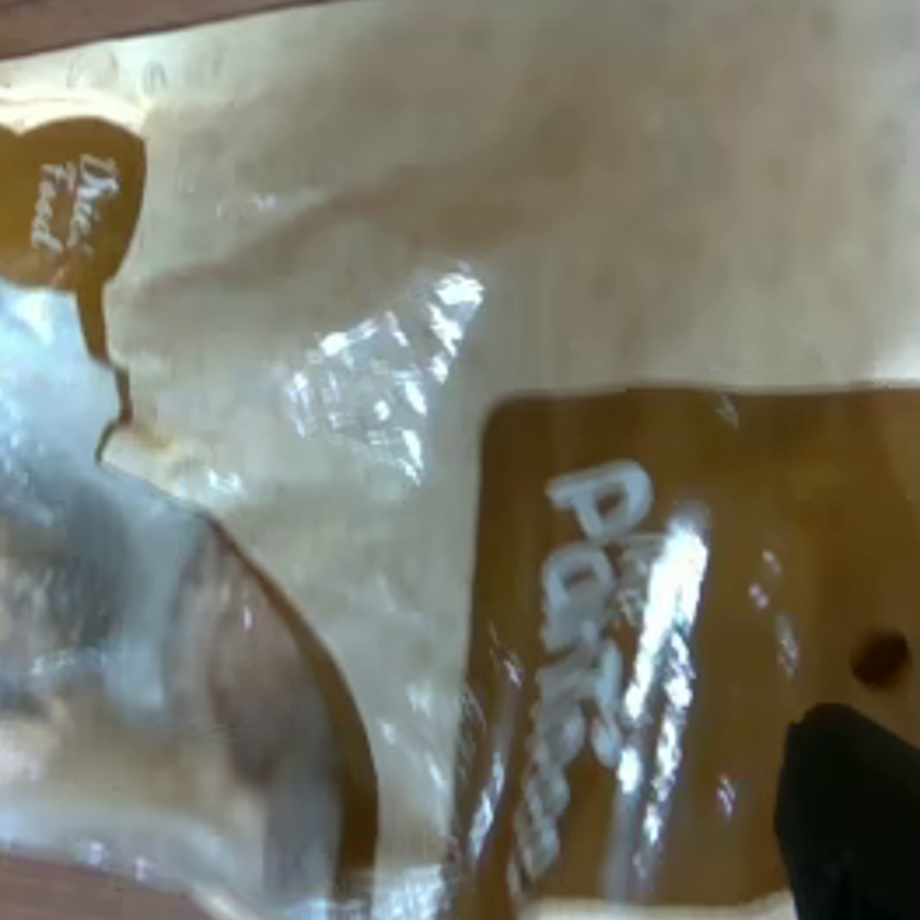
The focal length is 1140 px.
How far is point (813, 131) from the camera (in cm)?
13.1
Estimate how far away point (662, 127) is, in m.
0.135
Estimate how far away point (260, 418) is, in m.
0.146
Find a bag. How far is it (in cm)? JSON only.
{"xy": [358, 369], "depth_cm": 14.3}
